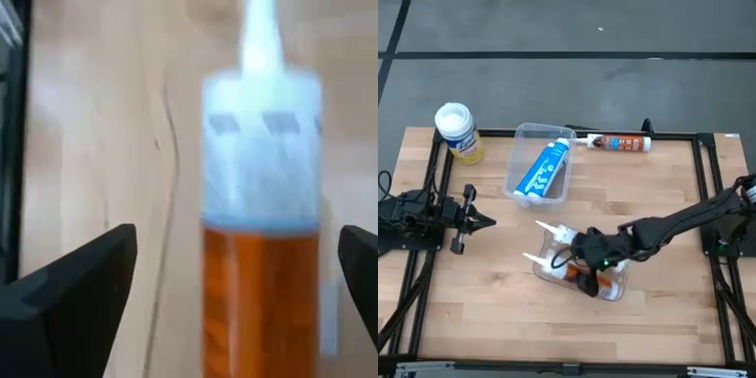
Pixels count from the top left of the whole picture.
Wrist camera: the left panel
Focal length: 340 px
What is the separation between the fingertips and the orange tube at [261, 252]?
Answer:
The orange tube at [261, 252] is 0.2 in away.
